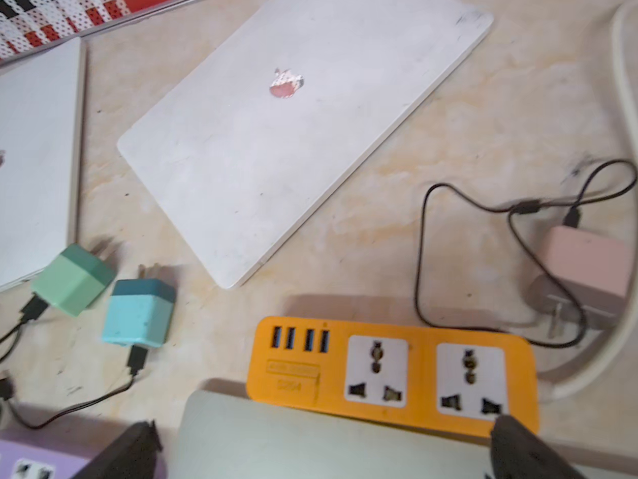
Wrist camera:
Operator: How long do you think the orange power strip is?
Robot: 15.7 centimeters
